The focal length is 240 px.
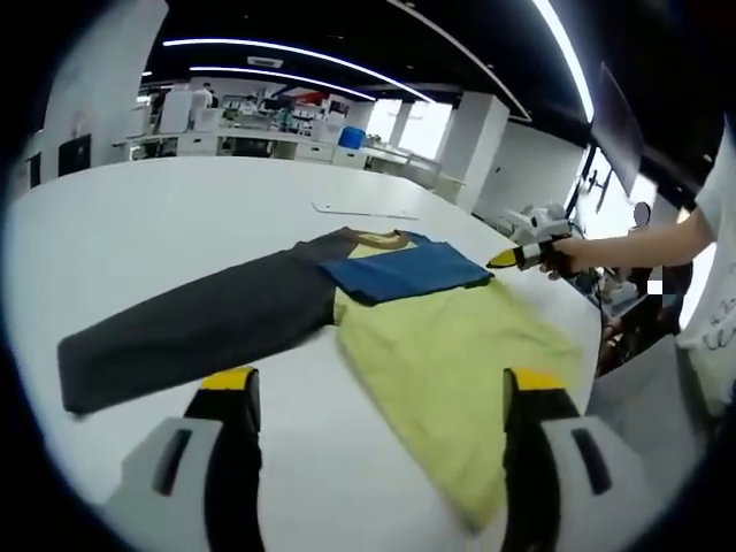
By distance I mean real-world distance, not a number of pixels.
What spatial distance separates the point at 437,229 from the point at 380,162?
3.030 metres

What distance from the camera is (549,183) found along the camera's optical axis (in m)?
3.748

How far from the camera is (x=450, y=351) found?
0.244 metres

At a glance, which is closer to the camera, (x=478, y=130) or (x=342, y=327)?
(x=342, y=327)

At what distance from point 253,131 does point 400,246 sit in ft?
8.618

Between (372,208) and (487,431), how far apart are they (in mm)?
541

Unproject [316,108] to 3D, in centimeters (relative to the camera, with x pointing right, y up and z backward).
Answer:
(-168.3, 440.4, -539.6)

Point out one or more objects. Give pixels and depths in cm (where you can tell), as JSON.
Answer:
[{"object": "blue sleeve", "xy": [403, 270], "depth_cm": 36.0}, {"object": "dark grey sleeve", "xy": [196, 328], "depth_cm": 16.8}, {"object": "thin white sheet", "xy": [368, 211], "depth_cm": 58.0}, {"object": "white table", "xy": [173, 207]}]

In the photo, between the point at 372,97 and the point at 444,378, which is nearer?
the point at 444,378

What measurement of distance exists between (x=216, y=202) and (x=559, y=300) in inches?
32.16

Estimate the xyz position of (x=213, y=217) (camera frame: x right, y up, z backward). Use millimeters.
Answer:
(-284, 90, -340)

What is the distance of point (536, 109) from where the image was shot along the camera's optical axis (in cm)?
313.1

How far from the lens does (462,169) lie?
159.22 inches

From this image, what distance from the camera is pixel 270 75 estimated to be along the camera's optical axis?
179.23 inches

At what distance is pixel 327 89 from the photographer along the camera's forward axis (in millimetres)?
5599

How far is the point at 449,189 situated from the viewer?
12.398 ft

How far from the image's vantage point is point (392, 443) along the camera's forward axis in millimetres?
145

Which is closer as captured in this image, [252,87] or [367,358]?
[367,358]
